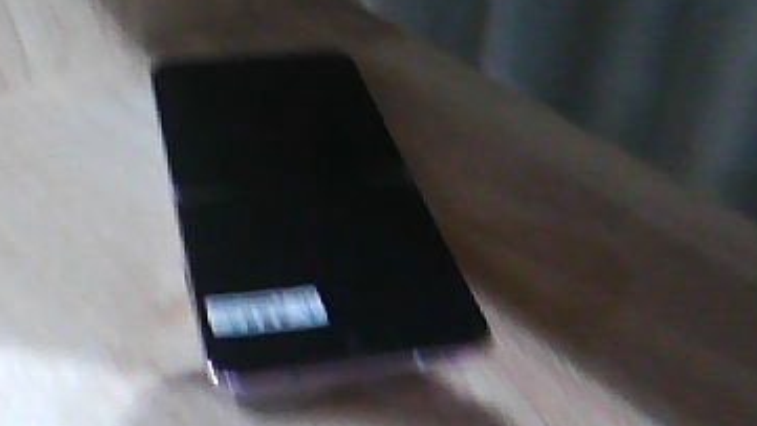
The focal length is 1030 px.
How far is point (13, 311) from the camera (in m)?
0.297
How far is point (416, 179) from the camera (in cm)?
35.5
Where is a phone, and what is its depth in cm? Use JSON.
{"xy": [323, 275], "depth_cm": 30.4}
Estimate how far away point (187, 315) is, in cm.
29.8
